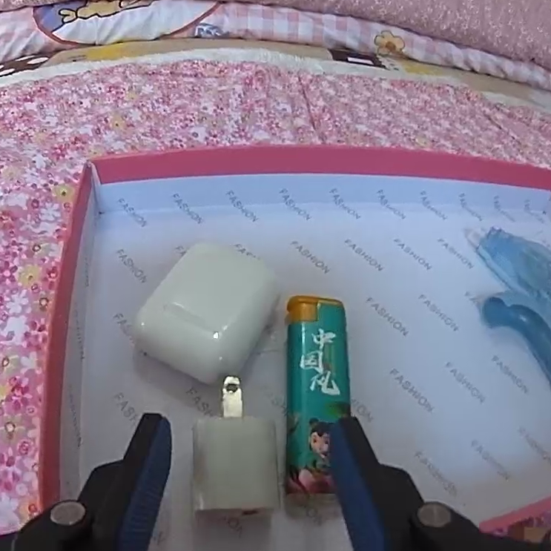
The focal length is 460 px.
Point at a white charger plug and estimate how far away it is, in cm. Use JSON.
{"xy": [236, 463], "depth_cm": 12.6}
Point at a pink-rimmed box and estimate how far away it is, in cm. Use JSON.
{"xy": [73, 263], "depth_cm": 16.6}
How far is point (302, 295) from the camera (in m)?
0.178
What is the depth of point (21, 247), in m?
0.198
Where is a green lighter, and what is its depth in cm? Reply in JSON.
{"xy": [316, 389], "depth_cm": 15.6}
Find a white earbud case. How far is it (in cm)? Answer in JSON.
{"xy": [207, 311], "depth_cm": 16.0}
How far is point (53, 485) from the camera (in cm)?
11.8
